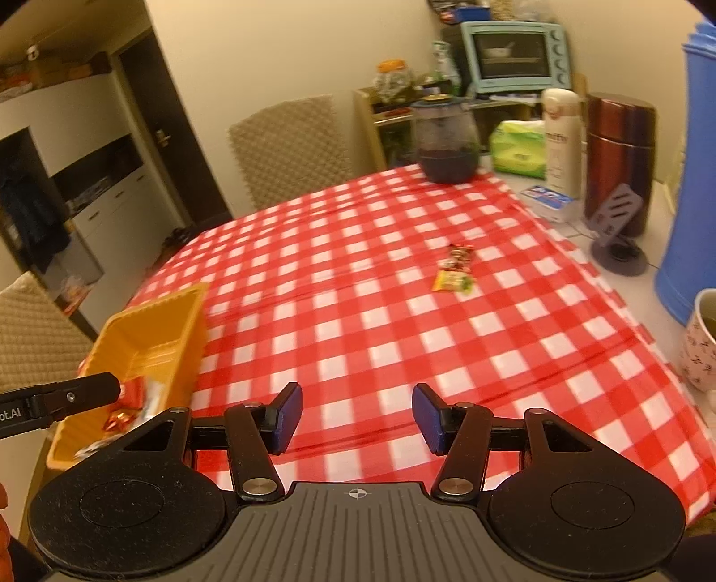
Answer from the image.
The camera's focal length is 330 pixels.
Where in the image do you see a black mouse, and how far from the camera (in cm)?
I don't see the black mouse anywhere in the frame.

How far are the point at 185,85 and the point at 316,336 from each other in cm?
The point at 185,85 and the point at 316,336 are 145.8 cm apart.

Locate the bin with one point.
147,340

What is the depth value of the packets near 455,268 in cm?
In this image, the depth of the packets near 455,268 is roughly 39.5 cm.

